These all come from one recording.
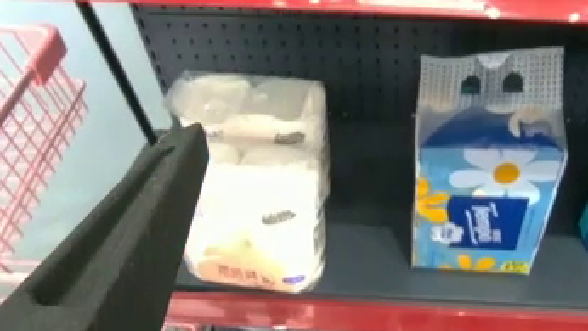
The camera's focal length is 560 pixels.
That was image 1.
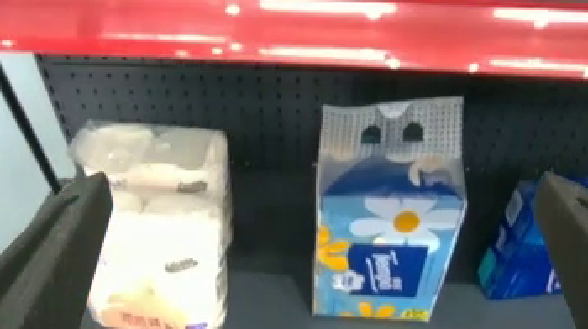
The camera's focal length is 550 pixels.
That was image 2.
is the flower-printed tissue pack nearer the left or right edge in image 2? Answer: right
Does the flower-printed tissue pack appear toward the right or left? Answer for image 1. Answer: right
